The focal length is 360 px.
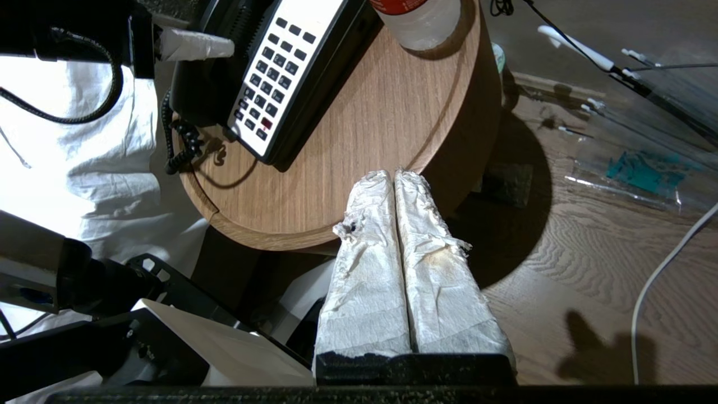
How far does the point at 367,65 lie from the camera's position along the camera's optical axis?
36.3cm

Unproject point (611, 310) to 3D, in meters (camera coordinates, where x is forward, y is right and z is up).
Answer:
(0.715, 0.503, -0.216)

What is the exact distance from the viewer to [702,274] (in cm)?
64.8

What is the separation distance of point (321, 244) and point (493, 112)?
0.730 feet

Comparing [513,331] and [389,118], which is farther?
[513,331]

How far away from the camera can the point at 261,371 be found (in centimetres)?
34.9

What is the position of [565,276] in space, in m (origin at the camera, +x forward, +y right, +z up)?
(0.762, 0.437, -0.157)

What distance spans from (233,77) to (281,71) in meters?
0.06

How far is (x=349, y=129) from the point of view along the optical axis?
14.26 inches

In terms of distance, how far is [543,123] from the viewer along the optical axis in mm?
818

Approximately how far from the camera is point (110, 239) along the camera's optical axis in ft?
2.13

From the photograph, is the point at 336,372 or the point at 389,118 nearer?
the point at 336,372

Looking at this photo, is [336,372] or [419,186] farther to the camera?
[419,186]

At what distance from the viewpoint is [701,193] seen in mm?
554

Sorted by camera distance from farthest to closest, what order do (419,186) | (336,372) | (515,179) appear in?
(515,179)
(419,186)
(336,372)

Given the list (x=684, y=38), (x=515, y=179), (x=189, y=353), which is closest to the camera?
(x=189, y=353)

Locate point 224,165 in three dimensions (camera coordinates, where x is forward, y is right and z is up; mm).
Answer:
(441, -167, 45)

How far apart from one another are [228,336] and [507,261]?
647 mm

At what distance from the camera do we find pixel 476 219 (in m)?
0.87

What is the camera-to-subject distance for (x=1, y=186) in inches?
22.65

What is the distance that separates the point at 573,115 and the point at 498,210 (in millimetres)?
260

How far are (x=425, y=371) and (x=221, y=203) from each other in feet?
1.35

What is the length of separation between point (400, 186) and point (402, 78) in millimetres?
258
